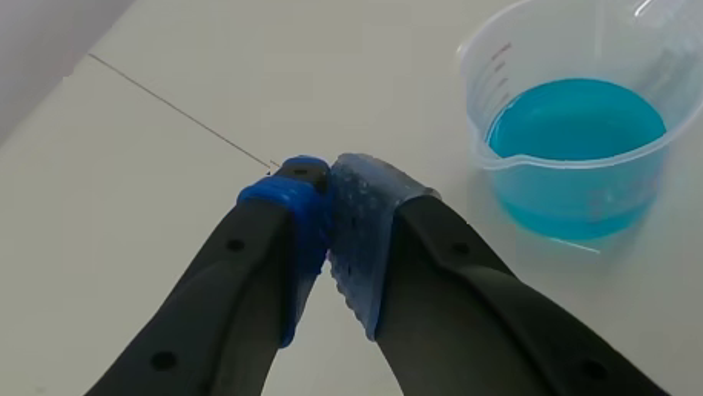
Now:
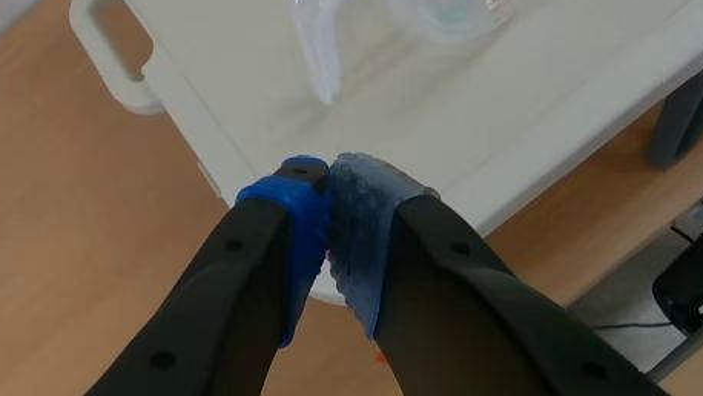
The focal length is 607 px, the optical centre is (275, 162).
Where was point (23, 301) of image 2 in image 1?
out of view
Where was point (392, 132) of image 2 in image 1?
out of view
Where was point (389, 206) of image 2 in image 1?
on the gripper
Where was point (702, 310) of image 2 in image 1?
out of view
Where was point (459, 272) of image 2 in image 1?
on the gripper
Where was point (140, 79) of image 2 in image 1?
out of view
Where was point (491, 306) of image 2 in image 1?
on the gripper
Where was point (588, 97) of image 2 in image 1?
out of view
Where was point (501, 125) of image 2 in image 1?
out of view
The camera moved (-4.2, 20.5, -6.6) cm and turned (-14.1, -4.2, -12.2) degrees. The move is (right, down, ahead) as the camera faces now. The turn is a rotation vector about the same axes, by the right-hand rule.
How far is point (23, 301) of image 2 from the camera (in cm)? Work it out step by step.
In image 1: out of view, so can't triangulate
Depth: about 62.9 cm
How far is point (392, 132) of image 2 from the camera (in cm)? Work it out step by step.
In image 1: out of view, so can't triangulate
Depth: about 31.6 cm
